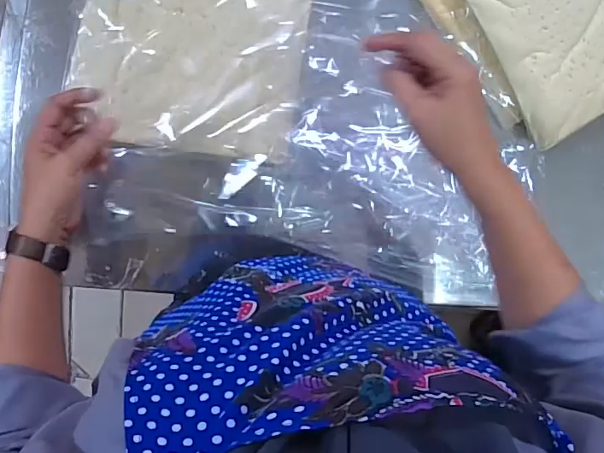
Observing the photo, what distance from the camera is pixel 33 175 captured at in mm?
397

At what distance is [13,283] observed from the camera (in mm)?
381

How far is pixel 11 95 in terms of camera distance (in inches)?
21.12

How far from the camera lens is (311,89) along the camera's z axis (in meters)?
0.575

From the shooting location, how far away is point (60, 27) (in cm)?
51.1

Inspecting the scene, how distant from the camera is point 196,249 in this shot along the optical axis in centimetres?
56.9

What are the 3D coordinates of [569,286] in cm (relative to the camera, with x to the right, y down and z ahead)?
(20.9, 4.4, 36.9)

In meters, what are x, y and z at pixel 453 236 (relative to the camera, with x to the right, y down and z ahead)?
(0.181, 0.011, 0.609)

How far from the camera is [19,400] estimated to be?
0.352 m

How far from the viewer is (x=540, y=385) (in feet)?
1.236

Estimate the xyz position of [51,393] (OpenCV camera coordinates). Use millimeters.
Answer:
(-202, 134, 375)

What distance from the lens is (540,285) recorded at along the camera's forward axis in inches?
14.51
